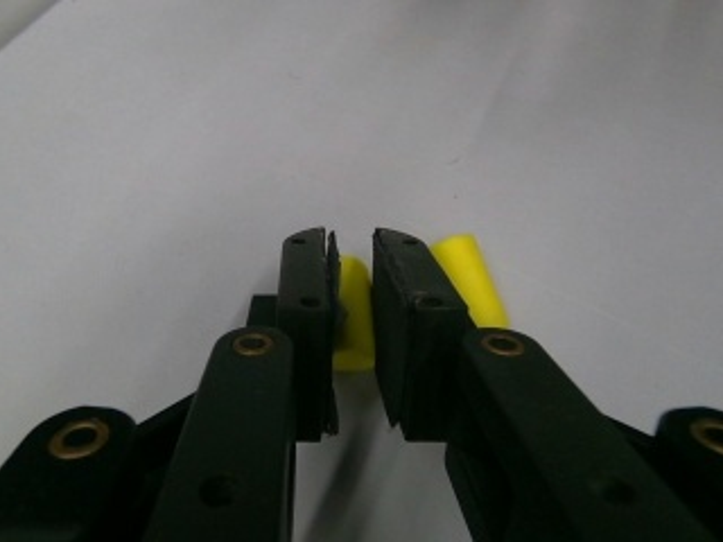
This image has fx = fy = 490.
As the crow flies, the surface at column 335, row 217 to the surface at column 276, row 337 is 5.9 cm.
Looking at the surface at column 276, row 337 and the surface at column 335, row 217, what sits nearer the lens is the surface at column 276, row 337.
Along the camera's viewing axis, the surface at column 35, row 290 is 10.7 cm out.
